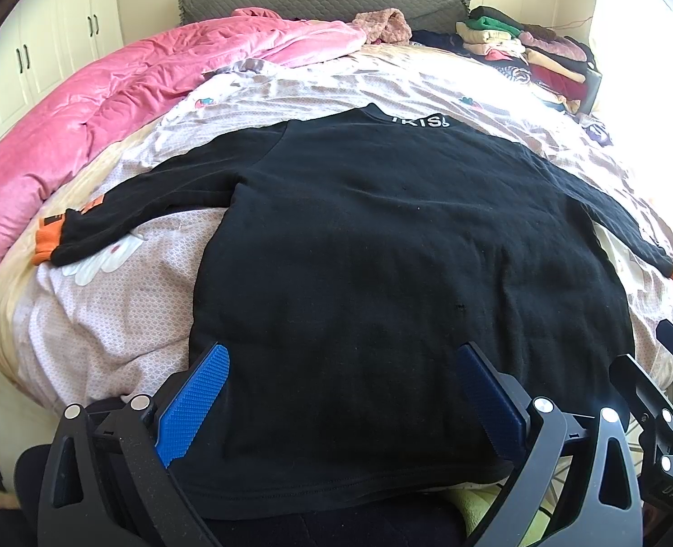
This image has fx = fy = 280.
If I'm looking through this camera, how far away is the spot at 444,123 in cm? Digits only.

36.2

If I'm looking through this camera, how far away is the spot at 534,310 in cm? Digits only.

18.5

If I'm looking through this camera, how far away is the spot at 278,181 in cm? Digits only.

25.5

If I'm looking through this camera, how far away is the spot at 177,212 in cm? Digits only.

23.6

